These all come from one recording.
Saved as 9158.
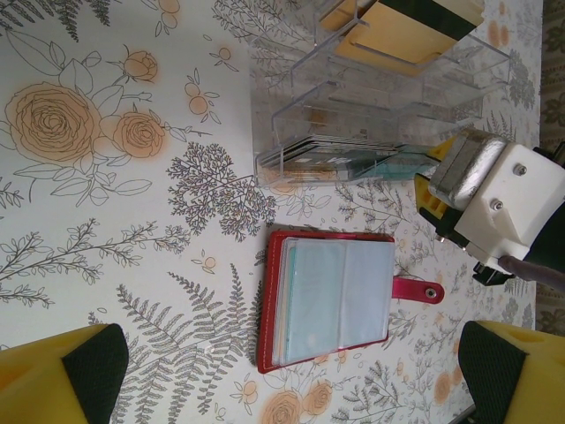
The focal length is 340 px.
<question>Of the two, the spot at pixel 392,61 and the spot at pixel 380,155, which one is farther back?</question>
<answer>spot at pixel 380,155</answer>
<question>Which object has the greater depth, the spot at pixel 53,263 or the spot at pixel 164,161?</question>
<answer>spot at pixel 164,161</answer>
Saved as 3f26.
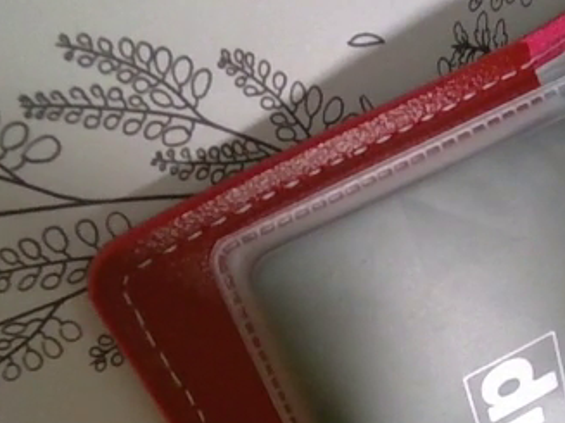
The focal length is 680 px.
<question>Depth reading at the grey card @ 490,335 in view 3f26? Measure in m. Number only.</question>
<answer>0.090</answer>
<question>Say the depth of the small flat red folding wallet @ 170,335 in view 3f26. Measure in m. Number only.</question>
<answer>0.074</answer>
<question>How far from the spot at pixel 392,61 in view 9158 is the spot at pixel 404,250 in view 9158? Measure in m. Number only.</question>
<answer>0.209</answer>
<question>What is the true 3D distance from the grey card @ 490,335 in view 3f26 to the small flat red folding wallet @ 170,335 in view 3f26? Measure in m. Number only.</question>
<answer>0.044</answer>
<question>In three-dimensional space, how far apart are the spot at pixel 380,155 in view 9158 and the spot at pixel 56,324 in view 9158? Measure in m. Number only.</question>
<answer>0.233</answer>
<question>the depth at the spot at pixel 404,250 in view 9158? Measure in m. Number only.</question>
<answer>0.367</answer>
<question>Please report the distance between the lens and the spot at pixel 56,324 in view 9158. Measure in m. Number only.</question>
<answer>0.175</answer>
